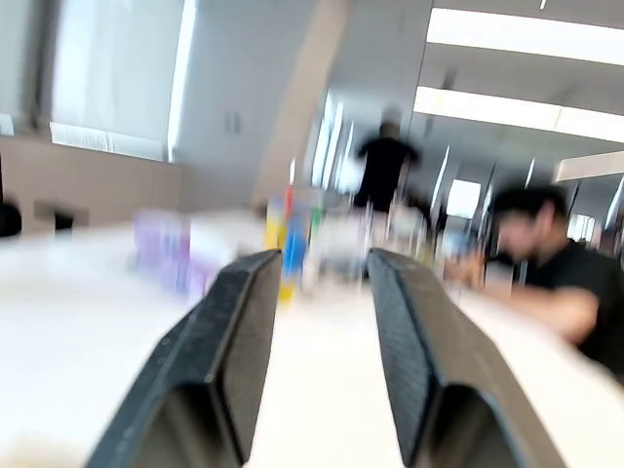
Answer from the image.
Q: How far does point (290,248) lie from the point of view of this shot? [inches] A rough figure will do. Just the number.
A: 19
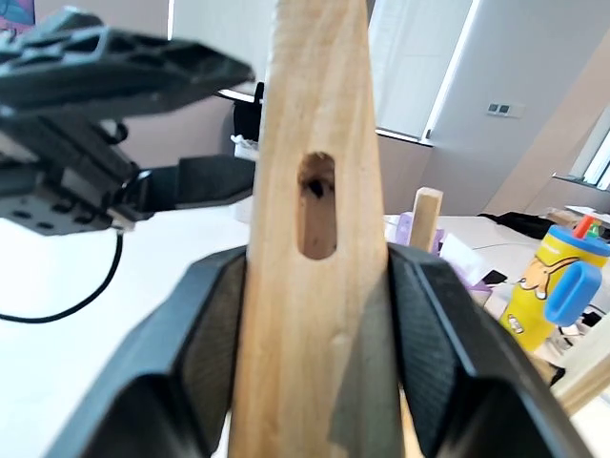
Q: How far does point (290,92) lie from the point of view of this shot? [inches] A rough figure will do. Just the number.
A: 4
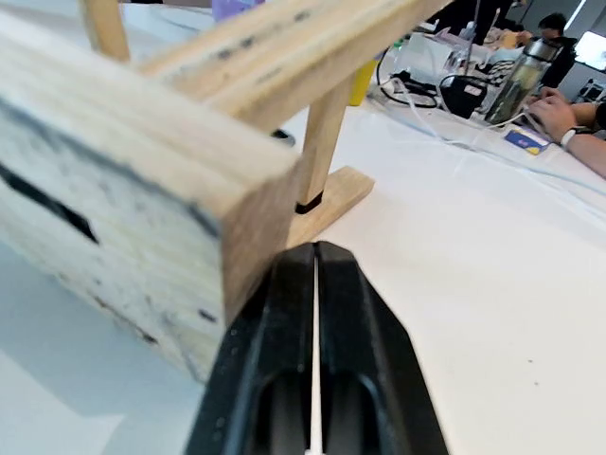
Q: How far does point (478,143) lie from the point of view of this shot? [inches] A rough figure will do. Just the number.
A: 22
